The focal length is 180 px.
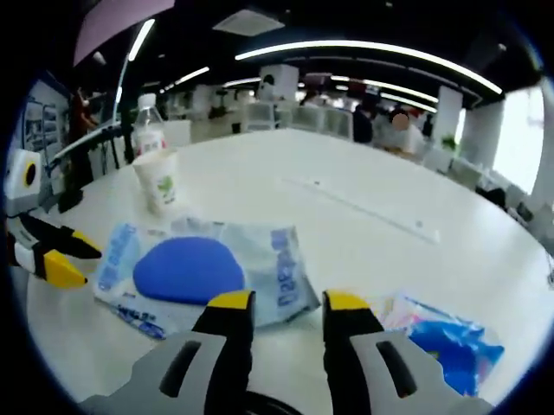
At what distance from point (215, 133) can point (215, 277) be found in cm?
504.8

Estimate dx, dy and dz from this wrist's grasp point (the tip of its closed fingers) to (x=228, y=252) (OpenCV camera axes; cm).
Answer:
(-6.3, -1.6, 3.3)

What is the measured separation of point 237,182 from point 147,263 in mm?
213

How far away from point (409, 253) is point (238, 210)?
0.232m

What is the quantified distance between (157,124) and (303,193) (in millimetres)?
277

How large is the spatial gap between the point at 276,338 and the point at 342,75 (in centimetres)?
590.5

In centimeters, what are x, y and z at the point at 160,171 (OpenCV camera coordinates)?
(-15.9, -5.0, 19.0)

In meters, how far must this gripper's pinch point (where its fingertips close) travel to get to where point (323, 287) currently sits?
0.035

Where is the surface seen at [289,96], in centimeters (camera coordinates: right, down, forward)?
(12.4, -350.8, 484.4)

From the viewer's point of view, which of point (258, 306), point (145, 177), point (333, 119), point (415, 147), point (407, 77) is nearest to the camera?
point (258, 306)

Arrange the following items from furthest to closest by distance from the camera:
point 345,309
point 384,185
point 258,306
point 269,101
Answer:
point 269,101 → point 384,185 → point 258,306 → point 345,309

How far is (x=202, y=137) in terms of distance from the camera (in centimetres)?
411.9

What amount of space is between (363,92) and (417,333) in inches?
131.38

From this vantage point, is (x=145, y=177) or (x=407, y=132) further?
(x=407, y=132)

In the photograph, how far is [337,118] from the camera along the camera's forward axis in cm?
195.4

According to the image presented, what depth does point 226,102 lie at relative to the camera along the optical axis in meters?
4.837

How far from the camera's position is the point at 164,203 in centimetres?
21.8

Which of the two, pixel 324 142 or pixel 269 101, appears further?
pixel 269 101

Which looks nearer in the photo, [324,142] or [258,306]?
[258,306]

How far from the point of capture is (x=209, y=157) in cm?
44.3

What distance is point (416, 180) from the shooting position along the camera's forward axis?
1.428 feet

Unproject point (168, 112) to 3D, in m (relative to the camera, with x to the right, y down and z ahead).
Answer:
(-3.595, -3.010, 4.188)

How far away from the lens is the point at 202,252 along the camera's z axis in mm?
158

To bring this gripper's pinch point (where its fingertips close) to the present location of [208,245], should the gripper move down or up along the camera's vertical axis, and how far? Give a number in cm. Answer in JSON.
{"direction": "up", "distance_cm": 2.2}

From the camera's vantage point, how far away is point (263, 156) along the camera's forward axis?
460mm

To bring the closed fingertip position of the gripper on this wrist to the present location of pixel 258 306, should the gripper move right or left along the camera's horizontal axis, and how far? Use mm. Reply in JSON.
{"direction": "left", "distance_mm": 31}

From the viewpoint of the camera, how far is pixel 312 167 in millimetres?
415
